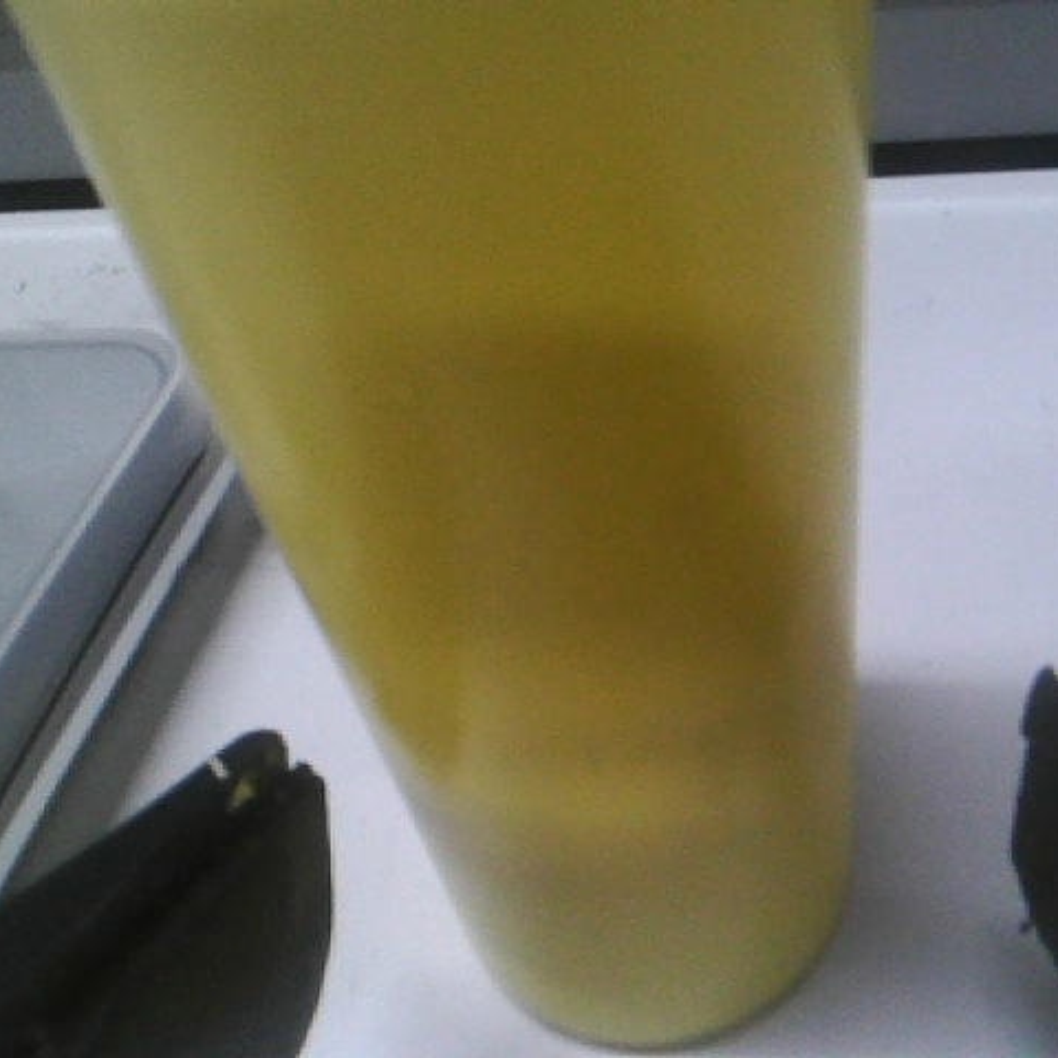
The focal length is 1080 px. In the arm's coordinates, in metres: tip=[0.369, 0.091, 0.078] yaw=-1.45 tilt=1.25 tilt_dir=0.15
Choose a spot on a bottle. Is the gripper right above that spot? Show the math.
Bottle: at (538, 508)
Going straight down, the gripper lands at: (669, 801)
Error right in the image: about -0.005 m
Error up in the image: about -0.002 m
Image right, in the arm's axes = (cos(yaw), sin(yaw)) = (cos(-1.45), sin(-1.45)) = (0.121, -0.993)
Image up, in the arm's axes = (-sin(yaw), cos(yaw)) = (0.993, 0.121)
Move = error right * image right + error up * image up = -0.005 * (0.121, -0.993) + (-0.002) * (0.993, 0.121) = (-0.003, 0.005) m
Target = tip + move = (0.369, 0.091) + (-0.003, 0.005) = (0.366, 0.096) m
Length of the move = sqrt((-0.003)^2 + 0.005^2) = 0.006 m
Lined up (within 0.02 m)? 0.006 < 0.02, so yes
